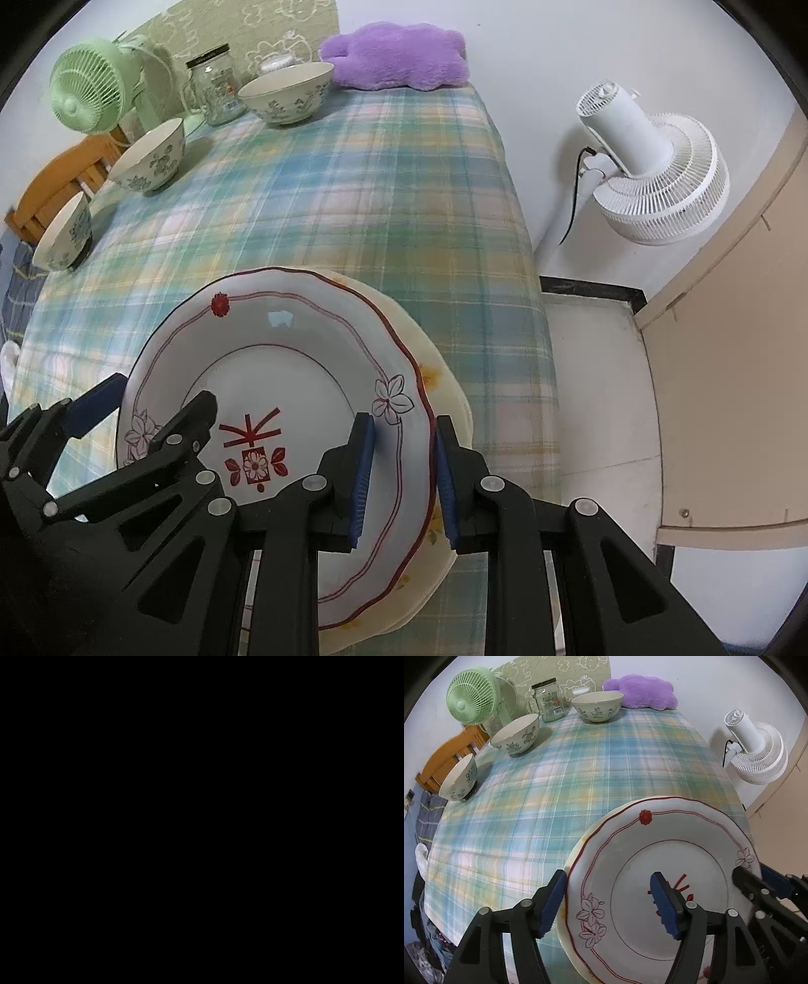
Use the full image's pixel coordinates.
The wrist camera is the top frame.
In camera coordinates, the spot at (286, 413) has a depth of 14 cm.
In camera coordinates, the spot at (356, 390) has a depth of 13 cm.
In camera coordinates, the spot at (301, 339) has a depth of 14 cm.
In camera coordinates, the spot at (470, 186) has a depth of 25 cm.
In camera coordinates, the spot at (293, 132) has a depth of 30 cm.
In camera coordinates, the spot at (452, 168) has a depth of 26 cm.
